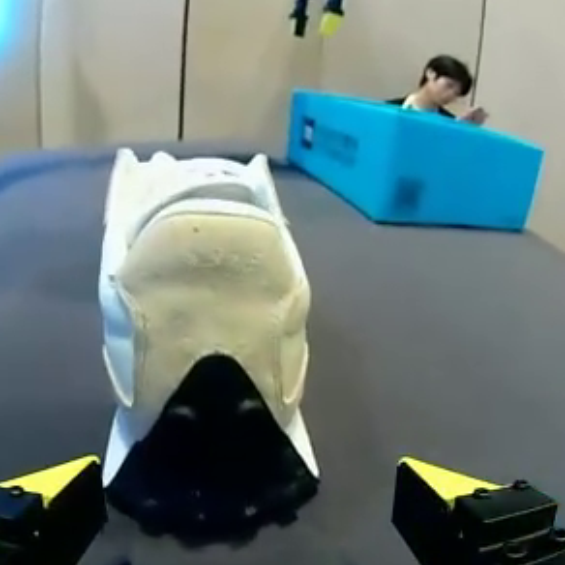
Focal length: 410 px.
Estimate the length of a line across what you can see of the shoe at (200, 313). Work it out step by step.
Physical size: about 6.6 cm
Opposite edges: (103, 317), (306, 310)
Apparent size = sqrt((306 - 103)^2 + (317 - 310)^2) = 203 px
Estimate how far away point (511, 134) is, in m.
1.652
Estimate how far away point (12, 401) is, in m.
0.197
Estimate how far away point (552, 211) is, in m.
1.756
